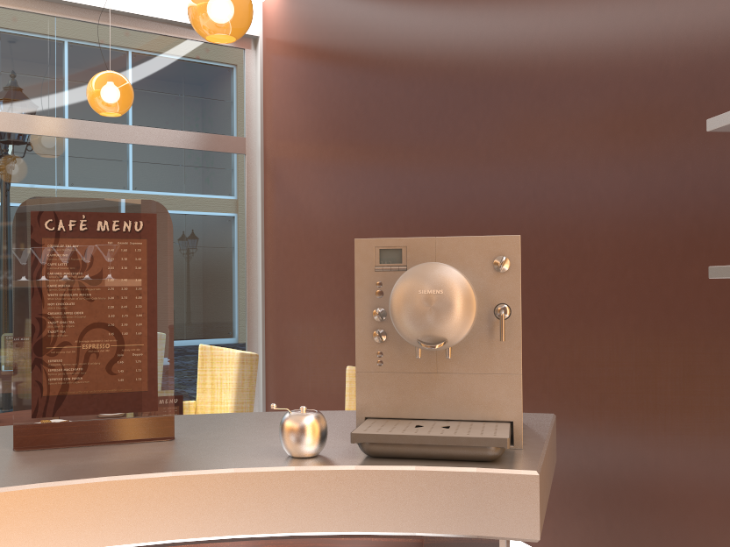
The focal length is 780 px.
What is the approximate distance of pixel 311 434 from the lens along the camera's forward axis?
116 cm

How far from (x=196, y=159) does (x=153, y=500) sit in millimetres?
5536

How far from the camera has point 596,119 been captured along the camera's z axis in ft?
10.8

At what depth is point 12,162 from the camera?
558 cm

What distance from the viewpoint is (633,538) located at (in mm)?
3071

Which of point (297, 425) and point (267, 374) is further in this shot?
point (267, 374)

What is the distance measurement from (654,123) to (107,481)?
2.51 m

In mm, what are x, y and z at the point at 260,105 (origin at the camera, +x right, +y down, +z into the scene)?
(-891, -1426, 6598)

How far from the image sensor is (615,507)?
318 cm

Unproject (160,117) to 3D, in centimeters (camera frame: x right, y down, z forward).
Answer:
(-164, -125, 620)

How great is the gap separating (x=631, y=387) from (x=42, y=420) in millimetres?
2409

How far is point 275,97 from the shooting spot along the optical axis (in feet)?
21.1

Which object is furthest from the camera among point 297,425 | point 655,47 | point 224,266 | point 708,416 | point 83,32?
point 224,266

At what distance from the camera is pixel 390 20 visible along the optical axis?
5.01 metres

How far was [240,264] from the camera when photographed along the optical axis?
21.5 feet

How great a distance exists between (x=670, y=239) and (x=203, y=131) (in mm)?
4436

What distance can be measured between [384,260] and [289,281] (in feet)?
16.3

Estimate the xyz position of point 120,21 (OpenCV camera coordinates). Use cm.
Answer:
(-190, -196, 603)

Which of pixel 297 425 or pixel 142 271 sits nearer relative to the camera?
pixel 297 425

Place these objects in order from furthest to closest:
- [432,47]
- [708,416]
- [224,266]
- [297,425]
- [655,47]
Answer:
[224,266] → [432,47] → [655,47] → [708,416] → [297,425]

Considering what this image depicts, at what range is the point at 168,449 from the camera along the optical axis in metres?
1.25

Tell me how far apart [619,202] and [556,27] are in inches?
37.1
